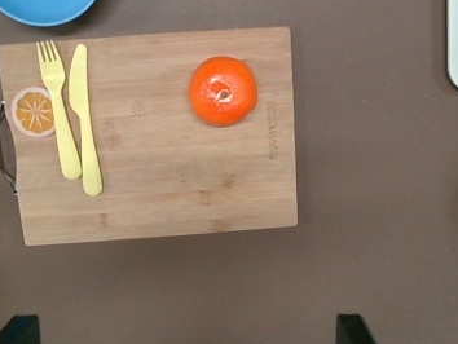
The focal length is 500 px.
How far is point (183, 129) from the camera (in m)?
0.582
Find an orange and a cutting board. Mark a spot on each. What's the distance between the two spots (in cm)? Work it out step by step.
Orange: at (221, 88), depth ≈ 51.8 cm
Cutting board: at (181, 175), depth ≈ 59.1 cm
Offset across the image ≈ 10.6 cm
Depth offset = 59.1 - 51.8 = 7.3 cm
Distance = √(offset across the image² + depth offset²) = √(10.6² + 7.3²) = 12.9 cm
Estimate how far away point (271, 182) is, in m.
0.597
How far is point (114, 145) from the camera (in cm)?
58.1
